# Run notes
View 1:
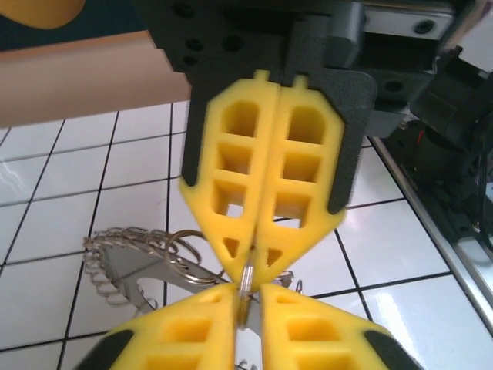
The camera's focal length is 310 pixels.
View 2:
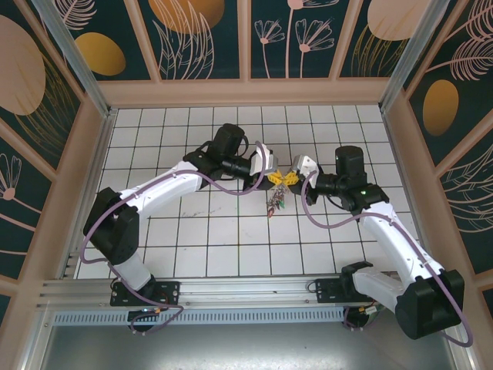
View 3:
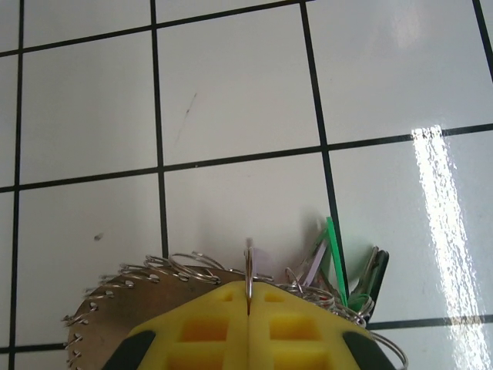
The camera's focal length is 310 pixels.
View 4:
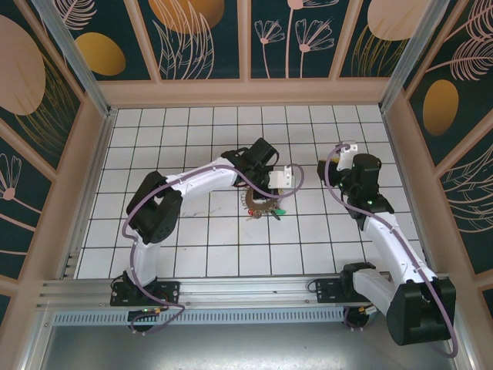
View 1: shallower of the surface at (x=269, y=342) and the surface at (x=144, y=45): surface at (x=269, y=342)
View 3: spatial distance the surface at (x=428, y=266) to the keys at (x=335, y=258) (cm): 4.9
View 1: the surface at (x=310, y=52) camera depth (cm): 8.6
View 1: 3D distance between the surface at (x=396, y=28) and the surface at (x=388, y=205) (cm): 31.1
